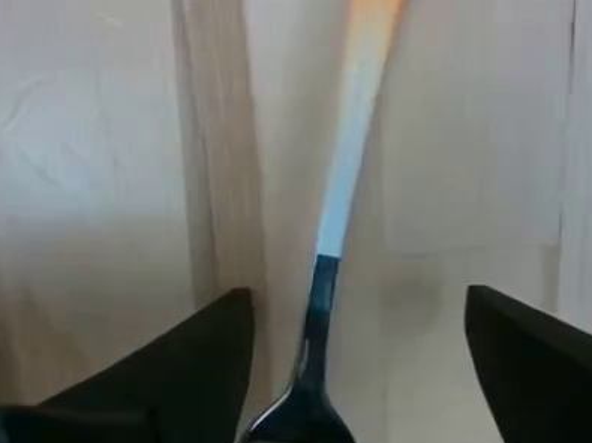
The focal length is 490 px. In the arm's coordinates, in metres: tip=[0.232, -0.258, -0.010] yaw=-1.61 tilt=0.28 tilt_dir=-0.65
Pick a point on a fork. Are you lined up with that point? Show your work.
Fork: at (325, 303)
Spot straight below the gripper: (353, 307)
Error right in the image ≈ -0.007 m
Error up in the image ≈ 0.002 m
Image right, in the arm's axes = (cos(yaw), sin(yaw)) = (cos(-1.61), sin(-1.61)) = (-0.039, -0.999)
Image up, in the arm's axes = (-sin(yaw), cos(yaw)) = (0.999, -0.039)
Move = error right * image right + error up * image up = -0.007 * (-0.039, -0.999) + 0.002 * (0.999, -0.039) = (0.002, 0.007) m
Target = tip + move = (0.232, -0.258) + (0.002, 0.007) = (0.234, -0.251) m
Length of the move = sqrt(0.002^2 + 0.007^2) = 0.007 m
Lined up (within 0.02 m)? 0.007 < 0.02, so yes
